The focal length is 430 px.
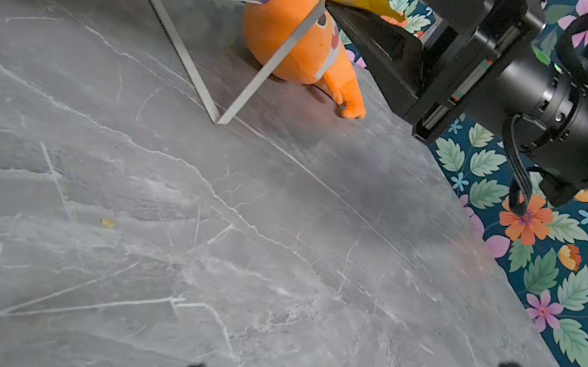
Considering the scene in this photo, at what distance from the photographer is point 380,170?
22.64 inches

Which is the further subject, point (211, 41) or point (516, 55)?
point (211, 41)

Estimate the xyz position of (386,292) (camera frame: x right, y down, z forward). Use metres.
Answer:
(0.091, 0.097, 0.420)

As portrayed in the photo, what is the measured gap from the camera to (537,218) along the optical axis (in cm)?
70.2

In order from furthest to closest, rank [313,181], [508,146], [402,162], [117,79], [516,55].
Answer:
[402,162] > [313,181] > [117,79] > [508,146] > [516,55]

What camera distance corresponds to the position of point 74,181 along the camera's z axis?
0.906 ft

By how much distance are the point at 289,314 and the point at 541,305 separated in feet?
1.84

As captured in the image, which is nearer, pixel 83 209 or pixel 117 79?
pixel 83 209

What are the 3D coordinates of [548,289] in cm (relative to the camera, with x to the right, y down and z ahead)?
(42.6, 16.6, 68.4)

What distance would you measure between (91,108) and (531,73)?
0.28 m

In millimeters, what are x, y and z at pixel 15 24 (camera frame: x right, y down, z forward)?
(-183, -102, 313)

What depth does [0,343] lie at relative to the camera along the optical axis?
0.21 metres

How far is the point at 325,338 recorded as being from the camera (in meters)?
0.34

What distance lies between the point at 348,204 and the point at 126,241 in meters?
0.25

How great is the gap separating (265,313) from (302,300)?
0.128ft

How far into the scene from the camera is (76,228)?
0.26 meters

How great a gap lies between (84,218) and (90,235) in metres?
0.01

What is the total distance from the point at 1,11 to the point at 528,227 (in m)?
0.74

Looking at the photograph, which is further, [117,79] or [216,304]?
[117,79]

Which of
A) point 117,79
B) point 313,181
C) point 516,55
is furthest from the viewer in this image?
point 313,181

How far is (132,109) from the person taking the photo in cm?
33.9

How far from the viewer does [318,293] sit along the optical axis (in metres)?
0.36

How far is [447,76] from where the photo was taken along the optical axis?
9.15 inches
